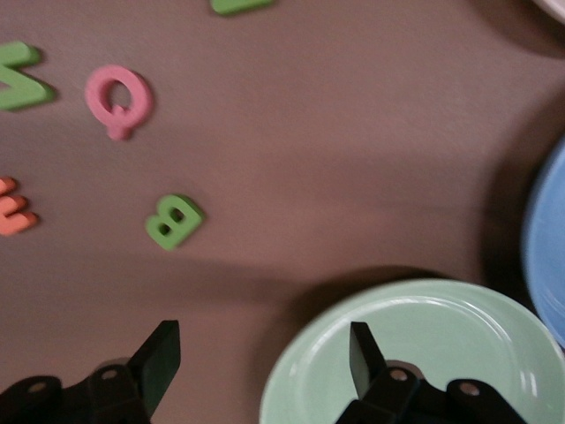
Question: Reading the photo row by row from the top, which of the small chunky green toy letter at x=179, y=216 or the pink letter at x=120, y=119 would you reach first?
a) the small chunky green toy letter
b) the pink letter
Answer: b

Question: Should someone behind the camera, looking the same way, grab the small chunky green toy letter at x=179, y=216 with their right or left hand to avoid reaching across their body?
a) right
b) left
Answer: b

